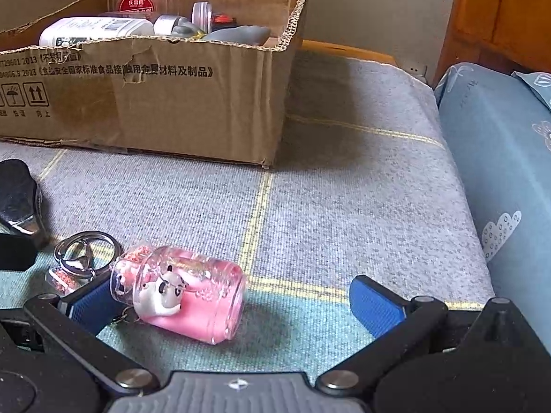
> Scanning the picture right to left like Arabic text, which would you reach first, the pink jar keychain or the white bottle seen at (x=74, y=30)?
the pink jar keychain
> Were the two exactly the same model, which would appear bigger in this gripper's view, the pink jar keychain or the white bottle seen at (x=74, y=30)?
the pink jar keychain
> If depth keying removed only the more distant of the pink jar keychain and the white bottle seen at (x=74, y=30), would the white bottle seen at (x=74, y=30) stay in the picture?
no
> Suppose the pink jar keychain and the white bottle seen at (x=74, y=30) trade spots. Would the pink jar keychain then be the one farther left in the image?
yes
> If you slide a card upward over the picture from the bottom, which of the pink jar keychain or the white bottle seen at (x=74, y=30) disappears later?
the white bottle
